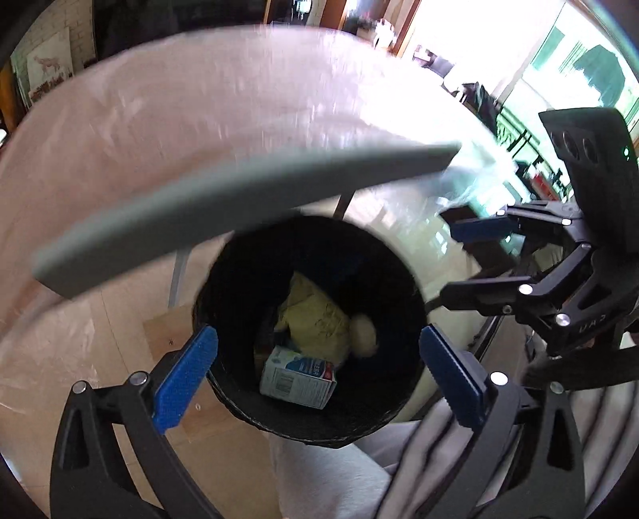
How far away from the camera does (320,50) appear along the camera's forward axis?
0.878 ft

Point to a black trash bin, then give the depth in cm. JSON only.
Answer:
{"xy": [240, 272], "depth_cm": 25.2}

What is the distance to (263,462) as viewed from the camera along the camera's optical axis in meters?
0.645

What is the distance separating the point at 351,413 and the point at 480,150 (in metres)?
0.340

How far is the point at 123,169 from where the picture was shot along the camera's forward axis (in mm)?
106

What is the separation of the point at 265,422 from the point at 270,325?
0.145 m

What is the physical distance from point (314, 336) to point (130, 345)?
31.79 inches

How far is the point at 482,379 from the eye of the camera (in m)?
0.064

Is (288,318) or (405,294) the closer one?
(405,294)

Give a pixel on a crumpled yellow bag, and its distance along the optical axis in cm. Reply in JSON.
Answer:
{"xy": [316, 319], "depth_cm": 32.0}

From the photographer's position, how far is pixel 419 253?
118.3 cm

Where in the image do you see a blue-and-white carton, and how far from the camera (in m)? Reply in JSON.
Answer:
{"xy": [298, 379], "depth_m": 0.250}

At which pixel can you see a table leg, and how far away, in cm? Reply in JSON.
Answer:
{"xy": [178, 276], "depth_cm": 74.5}

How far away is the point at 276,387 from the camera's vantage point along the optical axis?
25.1cm

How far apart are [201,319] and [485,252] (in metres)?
0.750

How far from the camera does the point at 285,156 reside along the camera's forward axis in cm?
10.9

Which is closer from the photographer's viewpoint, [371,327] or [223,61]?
[223,61]

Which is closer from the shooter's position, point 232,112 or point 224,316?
point 232,112

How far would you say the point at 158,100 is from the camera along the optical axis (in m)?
0.142

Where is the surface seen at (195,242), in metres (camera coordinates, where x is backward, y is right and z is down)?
(-0.112, -0.061, -0.009)

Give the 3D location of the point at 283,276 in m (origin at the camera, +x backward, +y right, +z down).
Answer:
(-0.324, -0.045, 0.020)
